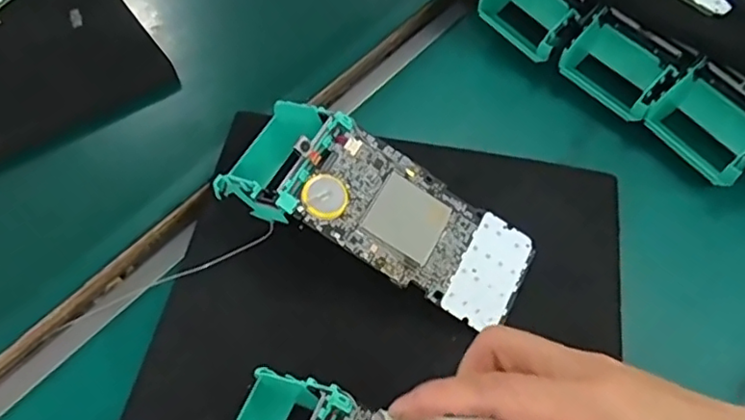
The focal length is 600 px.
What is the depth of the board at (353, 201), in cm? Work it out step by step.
Edge pixels: (252, 142), (522, 280)
Physical size ≈ 16.9 cm
Apparent size = √((522 - 252)² + (280 - 142)²) = 303 px
Distance = focal length · physical size / apparent size = 600 · 16.9 / 303 = 33.5 cm
